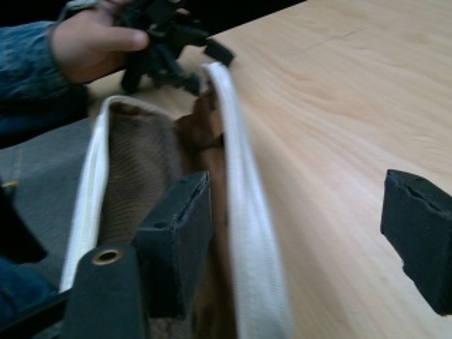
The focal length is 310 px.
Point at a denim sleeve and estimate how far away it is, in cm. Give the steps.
Pixel: (16, 74)
Endpoints: (10, 28), (22, 100)
Apparent span = √((22 − 10)² + (100 − 28)²) = 73 px
Actual span ≈ 7.5 cm
Depth = focal length × actual span ÷ apparent span = 310 × 7.5 ÷ 73 = 31.8 cm
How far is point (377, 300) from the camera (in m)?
0.19
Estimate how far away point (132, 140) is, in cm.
22.7
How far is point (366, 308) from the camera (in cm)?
18.8
